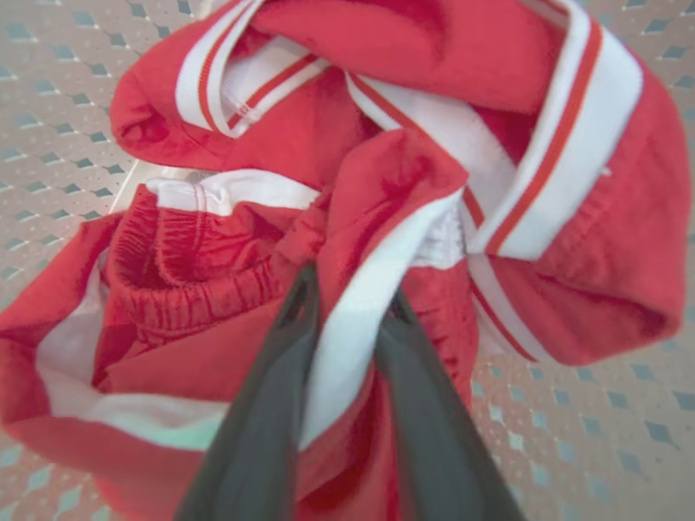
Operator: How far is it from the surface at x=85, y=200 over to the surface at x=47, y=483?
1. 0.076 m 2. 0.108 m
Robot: 2
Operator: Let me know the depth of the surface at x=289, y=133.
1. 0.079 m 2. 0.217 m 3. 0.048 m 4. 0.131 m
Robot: 4
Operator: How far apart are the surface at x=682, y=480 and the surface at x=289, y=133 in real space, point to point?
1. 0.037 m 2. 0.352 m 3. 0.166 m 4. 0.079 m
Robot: 3
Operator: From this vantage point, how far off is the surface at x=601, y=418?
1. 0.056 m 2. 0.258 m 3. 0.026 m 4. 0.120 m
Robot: 4
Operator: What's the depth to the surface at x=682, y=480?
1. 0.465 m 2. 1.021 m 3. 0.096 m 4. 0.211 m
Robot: 3
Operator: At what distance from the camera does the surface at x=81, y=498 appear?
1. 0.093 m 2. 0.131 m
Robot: 2
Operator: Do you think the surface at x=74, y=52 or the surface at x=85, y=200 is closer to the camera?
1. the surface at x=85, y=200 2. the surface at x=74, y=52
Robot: 2
